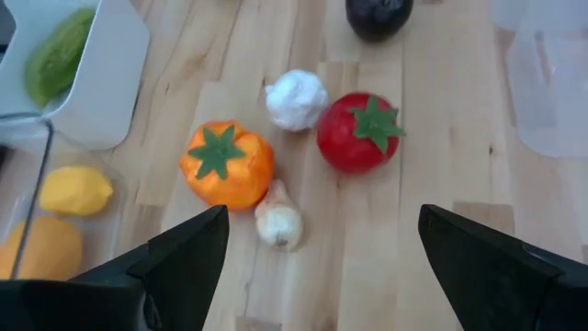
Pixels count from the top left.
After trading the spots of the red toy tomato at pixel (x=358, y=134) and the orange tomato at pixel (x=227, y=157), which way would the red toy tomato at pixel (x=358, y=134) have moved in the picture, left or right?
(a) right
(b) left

(b) left

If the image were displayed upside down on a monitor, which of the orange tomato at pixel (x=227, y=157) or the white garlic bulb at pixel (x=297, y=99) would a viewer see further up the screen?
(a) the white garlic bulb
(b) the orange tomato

(b) the orange tomato

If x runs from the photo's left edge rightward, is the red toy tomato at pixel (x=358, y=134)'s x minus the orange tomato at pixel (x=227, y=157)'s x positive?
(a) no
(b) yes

(b) yes

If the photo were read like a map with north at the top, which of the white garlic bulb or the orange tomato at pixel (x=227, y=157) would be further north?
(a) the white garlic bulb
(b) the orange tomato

(a) the white garlic bulb

